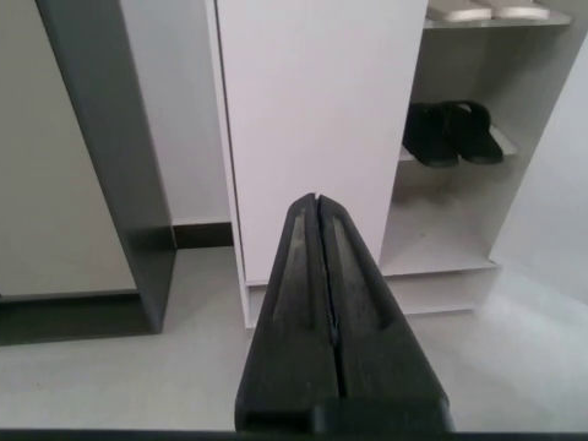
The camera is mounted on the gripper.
**What's the camera's distance to the spot at x=147, y=324? In meters, please. Digits only.**
0.774

**What's the camera's distance to the spot at x=467, y=332? In meters, please. Digits only.**
0.795

**What's the camera's distance to the spot at x=23, y=316? In meters, please. Digits only.**
0.766

